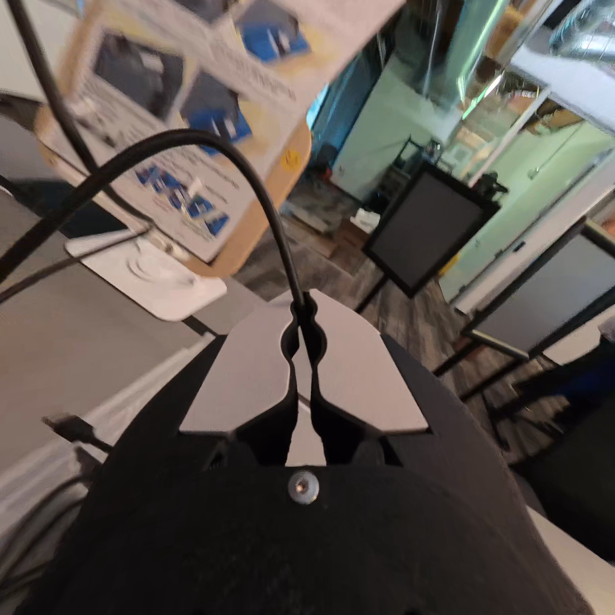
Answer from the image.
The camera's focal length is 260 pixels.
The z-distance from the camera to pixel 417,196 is 73.0cm.
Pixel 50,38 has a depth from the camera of 211.1cm.
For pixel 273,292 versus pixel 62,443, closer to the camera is pixel 62,443.
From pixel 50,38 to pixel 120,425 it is 355.4cm.
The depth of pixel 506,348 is 65.1cm.
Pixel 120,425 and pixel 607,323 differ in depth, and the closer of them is pixel 120,425.
